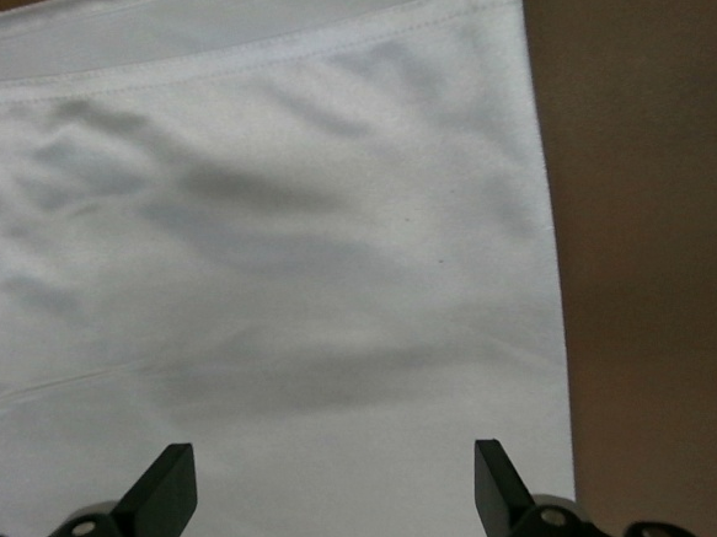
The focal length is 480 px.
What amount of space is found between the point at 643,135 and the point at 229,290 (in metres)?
0.199

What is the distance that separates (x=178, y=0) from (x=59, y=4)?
0.052 m

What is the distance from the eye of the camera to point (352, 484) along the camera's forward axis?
0.250 metres

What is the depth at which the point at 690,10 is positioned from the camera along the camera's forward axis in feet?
0.623

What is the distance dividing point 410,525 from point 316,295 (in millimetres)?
138

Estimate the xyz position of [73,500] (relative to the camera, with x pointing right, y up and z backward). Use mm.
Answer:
(-159, -130, -264)

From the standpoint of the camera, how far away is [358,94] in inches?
7.99

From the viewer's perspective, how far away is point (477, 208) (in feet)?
0.692

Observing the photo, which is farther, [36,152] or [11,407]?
[11,407]

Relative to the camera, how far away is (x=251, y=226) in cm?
22.1

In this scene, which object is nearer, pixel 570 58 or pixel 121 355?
pixel 570 58

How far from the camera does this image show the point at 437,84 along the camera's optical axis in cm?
19.9

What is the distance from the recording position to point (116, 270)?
0.231 meters

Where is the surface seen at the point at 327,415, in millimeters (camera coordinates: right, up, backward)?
(-16, -75, -242)

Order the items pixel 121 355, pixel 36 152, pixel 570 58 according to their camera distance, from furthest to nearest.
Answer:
pixel 121 355 → pixel 36 152 → pixel 570 58

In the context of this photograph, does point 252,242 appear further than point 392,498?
No

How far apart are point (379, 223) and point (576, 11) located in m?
0.119

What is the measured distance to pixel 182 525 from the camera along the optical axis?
13.9 centimetres

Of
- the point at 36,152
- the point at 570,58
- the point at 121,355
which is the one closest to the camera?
the point at 570,58

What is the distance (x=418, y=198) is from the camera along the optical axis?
0.212 metres

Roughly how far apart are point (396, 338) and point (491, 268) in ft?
0.182

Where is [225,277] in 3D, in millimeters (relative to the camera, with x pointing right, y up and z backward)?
(-63, -4, -228)

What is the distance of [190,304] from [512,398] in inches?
6.48
